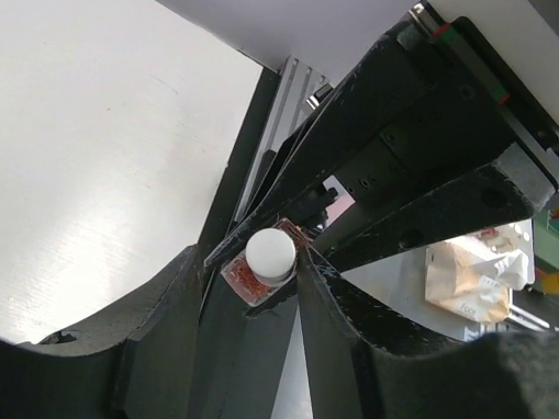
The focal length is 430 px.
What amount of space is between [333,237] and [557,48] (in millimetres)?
101

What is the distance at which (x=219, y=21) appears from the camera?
727 millimetres

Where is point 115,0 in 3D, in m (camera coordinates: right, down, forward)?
(-0.246, -0.314, 0.625)

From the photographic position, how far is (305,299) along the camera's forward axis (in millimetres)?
122

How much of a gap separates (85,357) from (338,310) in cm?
5.5

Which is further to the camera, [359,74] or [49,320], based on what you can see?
[49,320]

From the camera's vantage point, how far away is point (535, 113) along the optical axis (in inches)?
5.40

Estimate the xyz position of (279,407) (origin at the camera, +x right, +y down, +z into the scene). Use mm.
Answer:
(0, 256, 560)

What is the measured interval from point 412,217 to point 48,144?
49.4 cm

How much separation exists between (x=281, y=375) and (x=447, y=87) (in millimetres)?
508

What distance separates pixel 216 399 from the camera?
0.521 metres

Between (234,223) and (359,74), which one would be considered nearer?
(359,74)

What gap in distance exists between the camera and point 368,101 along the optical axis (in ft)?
0.481

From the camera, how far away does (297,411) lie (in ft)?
1.869

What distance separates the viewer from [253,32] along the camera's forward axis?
29.38 inches

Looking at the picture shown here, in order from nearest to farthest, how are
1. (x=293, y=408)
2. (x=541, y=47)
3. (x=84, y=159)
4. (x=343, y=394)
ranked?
(x=343, y=394), (x=541, y=47), (x=84, y=159), (x=293, y=408)

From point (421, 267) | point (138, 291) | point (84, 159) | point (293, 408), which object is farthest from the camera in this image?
point (421, 267)

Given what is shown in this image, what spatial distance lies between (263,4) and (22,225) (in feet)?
1.618

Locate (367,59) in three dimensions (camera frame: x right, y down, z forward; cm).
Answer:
(2.8, -4.8, 13.9)

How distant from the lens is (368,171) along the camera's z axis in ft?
0.638

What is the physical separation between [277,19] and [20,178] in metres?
0.470

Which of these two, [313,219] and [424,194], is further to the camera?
[313,219]

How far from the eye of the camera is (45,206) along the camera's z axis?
491mm
